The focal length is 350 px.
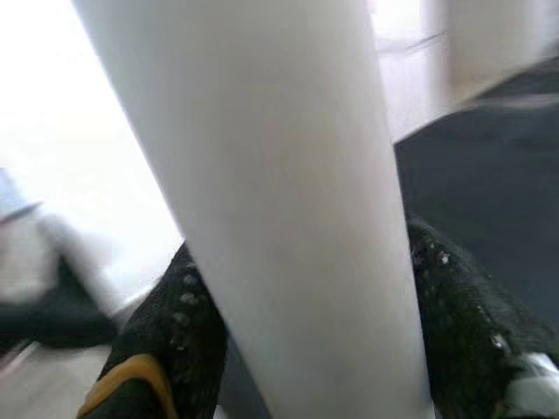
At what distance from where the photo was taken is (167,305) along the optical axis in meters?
0.062

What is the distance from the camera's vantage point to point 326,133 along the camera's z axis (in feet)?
0.173

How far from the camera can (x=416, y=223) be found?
0.257 feet

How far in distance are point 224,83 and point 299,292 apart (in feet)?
0.110

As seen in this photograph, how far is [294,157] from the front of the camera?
52 millimetres

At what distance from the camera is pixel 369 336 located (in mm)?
57

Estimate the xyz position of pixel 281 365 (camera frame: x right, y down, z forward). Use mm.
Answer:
(0, 28, 60)

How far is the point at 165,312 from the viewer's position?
0.200ft

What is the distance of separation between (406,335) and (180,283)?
41 millimetres

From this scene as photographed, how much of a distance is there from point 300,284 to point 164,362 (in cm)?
2.6

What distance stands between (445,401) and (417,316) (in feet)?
0.051

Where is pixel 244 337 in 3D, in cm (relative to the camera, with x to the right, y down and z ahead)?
(-0.6, 2.3, 6.1)

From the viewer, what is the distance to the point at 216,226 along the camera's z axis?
5.4cm

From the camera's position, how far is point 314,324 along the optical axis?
0.182 feet

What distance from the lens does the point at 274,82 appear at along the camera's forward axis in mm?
52

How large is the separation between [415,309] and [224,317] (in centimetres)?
3.4

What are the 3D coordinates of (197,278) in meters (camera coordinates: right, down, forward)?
(-0.015, 0.014, 0.065)

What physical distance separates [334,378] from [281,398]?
12mm
